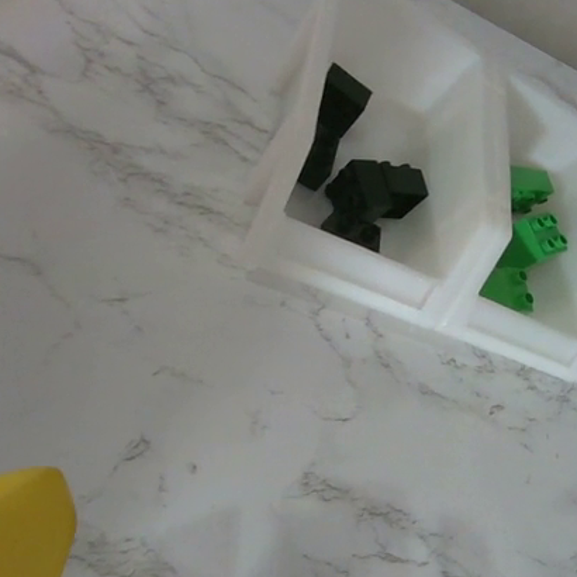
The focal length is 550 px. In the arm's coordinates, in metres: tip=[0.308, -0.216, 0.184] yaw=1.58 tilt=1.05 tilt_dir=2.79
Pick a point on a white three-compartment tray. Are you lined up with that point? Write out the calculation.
White three-compartment tray: at (460, 134)
Where the gripper would land if lowered straight down: (134, 541)
Offset right in the picture ≈ 0.141 m
Offset up in the picture ≈ 0.242 m
Picture right, in the arm's axes = (cos(yaw), sin(yaw)) = (cos(1.58), sin(1.58)) = (-0.009, 1.000)
Picture up, in the arm's axes = (-sin(yaw), cos(yaw)) = (-1.000, -0.009)
Move = offset right × picture right + offset up × picture up = 0.141 × (-0.009, 1.000) + 0.242 × (-1.000, -0.009) = (-0.243, 0.139) m
New position = tip + move = (0.308, -0.216) + (-0.243, 0.139) = (0.065, -0.077) m
Length of the move = √((-0.243)² + 0.139²) = 0.280 m
Lined up (within 0.02 m)? 0.280 ≥ 0.02, so no
